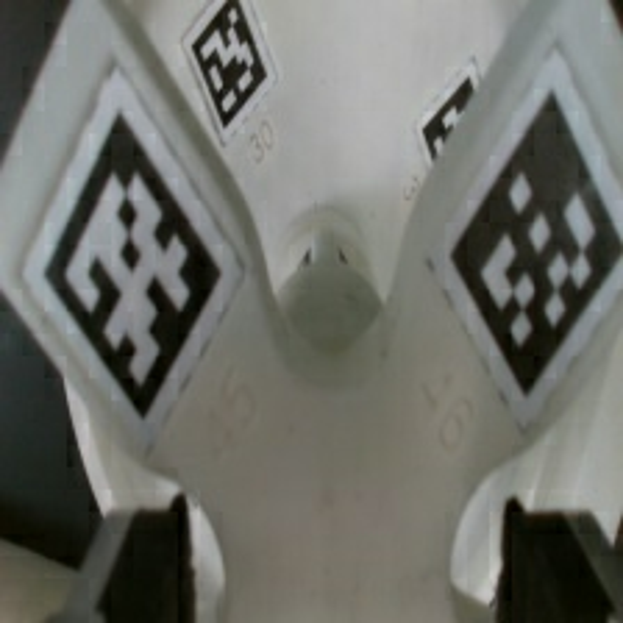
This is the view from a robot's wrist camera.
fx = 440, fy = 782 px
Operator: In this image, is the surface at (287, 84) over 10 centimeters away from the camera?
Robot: yes
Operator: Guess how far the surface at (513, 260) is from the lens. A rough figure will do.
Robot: 6 centimeters
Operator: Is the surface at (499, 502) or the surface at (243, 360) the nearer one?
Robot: the surface at (243, 360)
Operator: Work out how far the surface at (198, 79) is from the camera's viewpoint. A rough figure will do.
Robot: 17 centimeters
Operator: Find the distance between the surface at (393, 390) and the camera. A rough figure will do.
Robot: 7 centimeters
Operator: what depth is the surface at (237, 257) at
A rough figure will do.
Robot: 6 centimeters
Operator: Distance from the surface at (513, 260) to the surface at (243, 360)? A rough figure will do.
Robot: 4 centimeters
